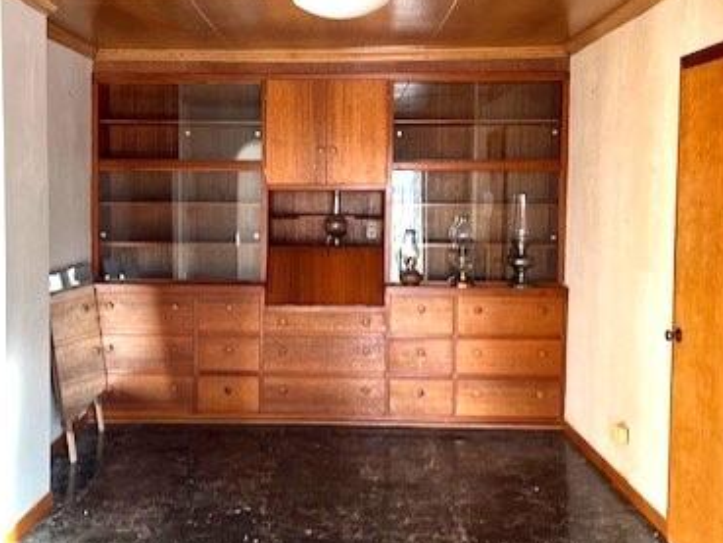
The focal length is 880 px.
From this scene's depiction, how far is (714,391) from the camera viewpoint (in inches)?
138

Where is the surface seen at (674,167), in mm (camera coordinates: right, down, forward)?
(1350, -451, 3901)

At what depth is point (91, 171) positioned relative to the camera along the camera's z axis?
5.80m

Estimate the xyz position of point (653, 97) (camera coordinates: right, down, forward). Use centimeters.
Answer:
(136, -82, 419)

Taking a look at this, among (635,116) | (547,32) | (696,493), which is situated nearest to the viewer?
(696,493)

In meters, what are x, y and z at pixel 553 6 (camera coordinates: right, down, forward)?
(0.98, -1.35, 4.55)

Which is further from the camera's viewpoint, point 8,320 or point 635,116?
point 635,116

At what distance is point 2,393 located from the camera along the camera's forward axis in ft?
12.1

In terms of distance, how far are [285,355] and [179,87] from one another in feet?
6.34

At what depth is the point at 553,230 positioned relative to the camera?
5970 millimetres

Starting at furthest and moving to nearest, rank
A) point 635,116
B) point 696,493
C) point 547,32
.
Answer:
point 547,32
point 635,116
point 696,493

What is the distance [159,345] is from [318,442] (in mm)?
1224

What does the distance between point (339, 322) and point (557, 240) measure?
5.07 feet

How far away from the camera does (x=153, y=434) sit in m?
5.60

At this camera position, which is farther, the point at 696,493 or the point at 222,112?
the point at 222,112

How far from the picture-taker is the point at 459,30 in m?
5.16

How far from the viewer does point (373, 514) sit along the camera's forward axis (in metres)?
4.27

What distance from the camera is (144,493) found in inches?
177

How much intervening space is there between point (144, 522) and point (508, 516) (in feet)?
5.64

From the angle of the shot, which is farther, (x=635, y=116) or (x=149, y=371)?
(x=149, y=371)

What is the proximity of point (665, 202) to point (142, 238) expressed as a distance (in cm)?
345

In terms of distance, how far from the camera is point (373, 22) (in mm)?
4870

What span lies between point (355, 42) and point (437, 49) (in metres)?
0.57
